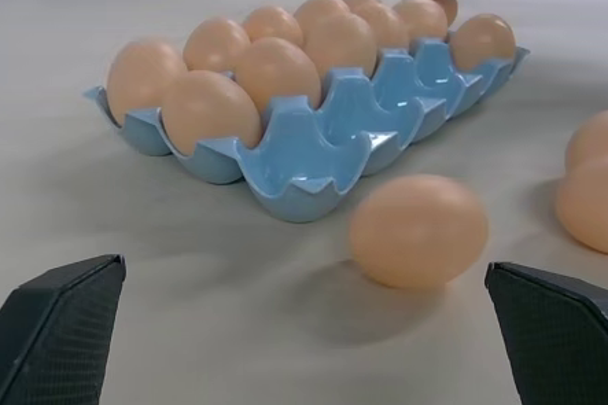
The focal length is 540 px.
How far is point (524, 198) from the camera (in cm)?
24.3
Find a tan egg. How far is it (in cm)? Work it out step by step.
Location: (420, 229)
Endpoints: (349, 232), (487, 232)
Span in pixels = 487 - 349 = 138 px
Actual span: about 4.6 cm
Distance = focal length * actual span / span in pixels = 540 * 4.6 / 138 = 18.0 cm
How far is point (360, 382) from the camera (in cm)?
16.1
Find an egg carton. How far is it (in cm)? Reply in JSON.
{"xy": [313, 154], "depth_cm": 23.6}
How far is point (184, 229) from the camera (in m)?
0.23
